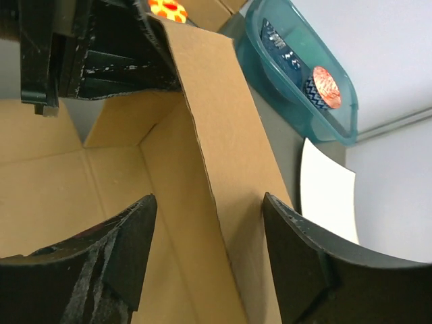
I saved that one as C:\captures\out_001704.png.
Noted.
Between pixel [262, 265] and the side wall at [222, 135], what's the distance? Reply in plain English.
About 7.1 cm apart.
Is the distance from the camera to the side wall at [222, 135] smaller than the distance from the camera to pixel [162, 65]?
Yes
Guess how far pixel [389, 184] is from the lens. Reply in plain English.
Approximately 66.1 cm.
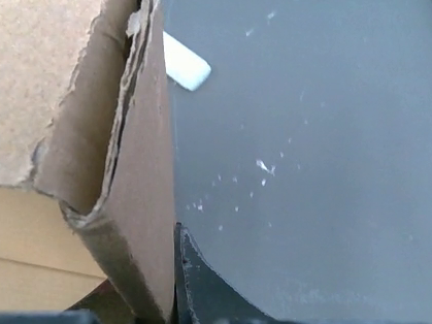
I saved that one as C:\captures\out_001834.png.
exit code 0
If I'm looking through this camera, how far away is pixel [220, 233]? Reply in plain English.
Roughly 24.8 cm from the viewpoint.
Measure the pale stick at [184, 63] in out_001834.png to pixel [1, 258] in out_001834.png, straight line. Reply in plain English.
16.9 cm
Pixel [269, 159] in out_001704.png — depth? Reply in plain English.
Around 16.1 cm.
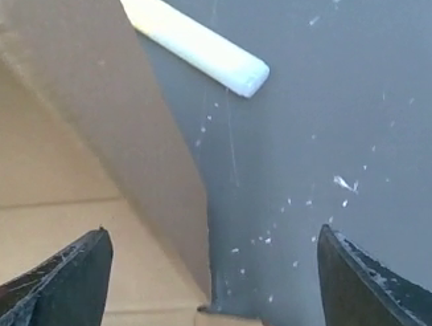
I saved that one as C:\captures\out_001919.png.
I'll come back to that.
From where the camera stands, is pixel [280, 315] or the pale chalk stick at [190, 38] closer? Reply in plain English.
Pixel [280, 315], it seems.
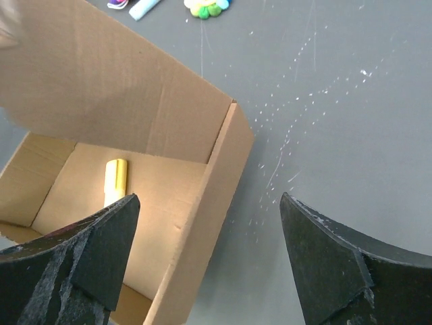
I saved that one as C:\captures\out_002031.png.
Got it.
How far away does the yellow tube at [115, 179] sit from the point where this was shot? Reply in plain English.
Roughly 30.4 cm.
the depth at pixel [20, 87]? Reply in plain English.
Looks like 10.3 cm.
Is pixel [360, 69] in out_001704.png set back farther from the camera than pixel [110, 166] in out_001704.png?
Yes
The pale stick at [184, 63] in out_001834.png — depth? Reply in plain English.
Close to 28.0 cm.
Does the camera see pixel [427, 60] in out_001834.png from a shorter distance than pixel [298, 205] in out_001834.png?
No
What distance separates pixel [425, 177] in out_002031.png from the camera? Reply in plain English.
Roughly 24.9 cm from the viewpoint.
